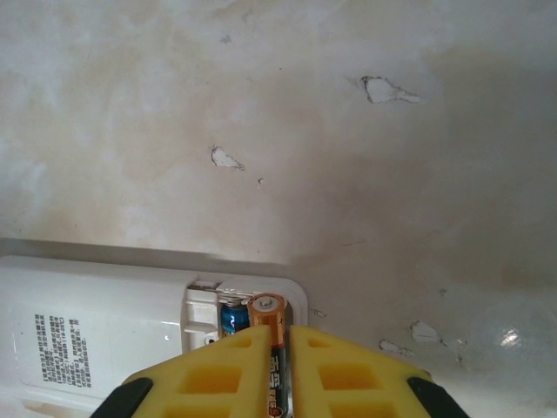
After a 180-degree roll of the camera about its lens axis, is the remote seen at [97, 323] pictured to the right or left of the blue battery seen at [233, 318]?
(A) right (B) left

A

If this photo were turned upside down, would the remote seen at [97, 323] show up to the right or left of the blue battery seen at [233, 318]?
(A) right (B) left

A

